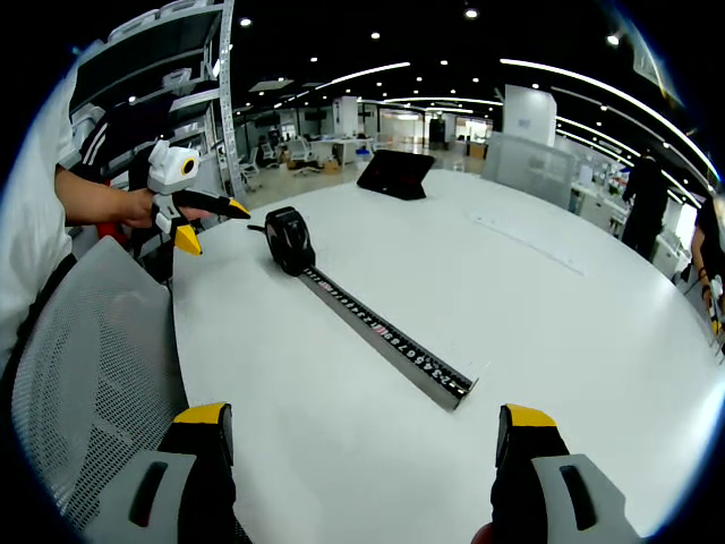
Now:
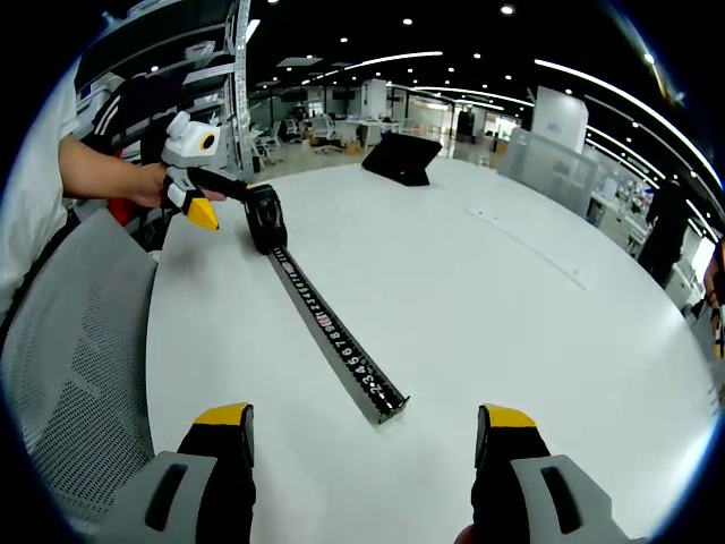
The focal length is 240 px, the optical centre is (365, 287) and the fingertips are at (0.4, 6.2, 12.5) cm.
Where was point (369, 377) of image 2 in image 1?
[438, 373]
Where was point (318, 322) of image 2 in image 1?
[376, 332]
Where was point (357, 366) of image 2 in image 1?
[424, 364]
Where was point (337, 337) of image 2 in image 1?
[397, 342]
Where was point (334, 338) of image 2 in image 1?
[395, 344]
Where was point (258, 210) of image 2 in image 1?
[287, 232]
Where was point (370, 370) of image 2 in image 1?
[437, 365]
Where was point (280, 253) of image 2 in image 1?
[312, 273]
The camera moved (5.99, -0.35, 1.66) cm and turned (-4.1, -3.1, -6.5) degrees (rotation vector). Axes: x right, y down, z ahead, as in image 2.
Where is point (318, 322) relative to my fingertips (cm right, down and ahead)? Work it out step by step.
Match in image 1: (376, 332)
Lens distortion: small
With the camera's turn undone = (376, 332) rotated by (4.1, 3.1, 6.5) degrees = (385, 316)
Disparity in x = 385 - 318 = 67 px
Pixels from centre = 385 - 365 = 20 px
Depth = (focal length * move right - pixels from centre * move ahead) / disparity = (240 * 5.99 - 20 * 1.66) / 67 = (1437.6 - 33.2) / 67 = 1404.4 / 67 = 21.0 cm
Right of the camera = (x - centre x) * depth / focal length = (318 - 365) * 21.0 / 240 = -4.1 cm
Down from the camera = (y - centre y) * depth / focal length = (322 - 287) * 21.0 / 240 = 3.1 cm
Offset = (right, down, depth) - fingertips = (-4.1, 3.1, 21.0) - (0.4, 6.2, 12.5) = (-4.5, -3.1, 8.5) cm
If I closed now, would that point be between the fingertips? no
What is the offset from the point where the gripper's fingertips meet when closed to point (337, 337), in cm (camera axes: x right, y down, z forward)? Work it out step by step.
Match in image 1: (397, 342)
Lens distortion: small
With the camera's turn undone = (397, 342) rotated by (4.1, 3.1, 6.5) degrees = (404, 329)
Disparity in x = 404 - 337 = 67 px
Pixels from centre = 404 - 365 = 39 px
Depth = (focal length * move right - pixels from centre * move ahead) / disparity = (240 * 5.99 - 39 * 1.66) / 67 = (1437.6 - 64.74) / 67 = 1372.86 / 67 = 20.5 cm
Right of the camera = (x - centre x) * depth / focal length = (337 - 365) * 20.5 / 240 = -2.4 cm
Down from the camera = (y - centre y) * depth / focal length = (337 - 287) * 20.5 / 240 = 4.3 cm
Offset = (right, down, depth) - fingertips = (-2.4, 4.3, 20.5) - (0.4, 6.2, 12.5) = (-2.8, -1.9, 8.0) cm
If I closed now, would that point be between the fingertips? no
